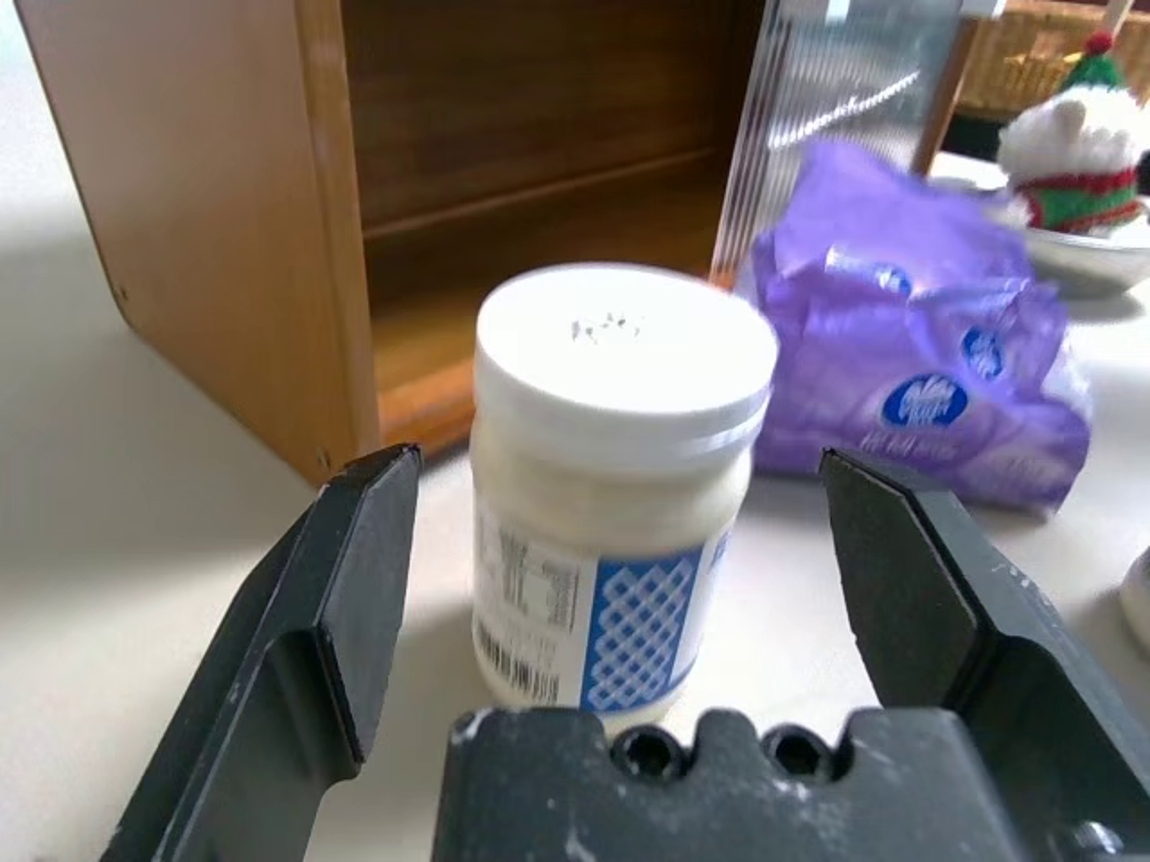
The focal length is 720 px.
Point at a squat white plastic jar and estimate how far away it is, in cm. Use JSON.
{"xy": [624, 376], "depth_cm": 12.5}
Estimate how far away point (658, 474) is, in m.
0.13
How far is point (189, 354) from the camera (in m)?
0.27
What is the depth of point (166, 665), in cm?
17.6
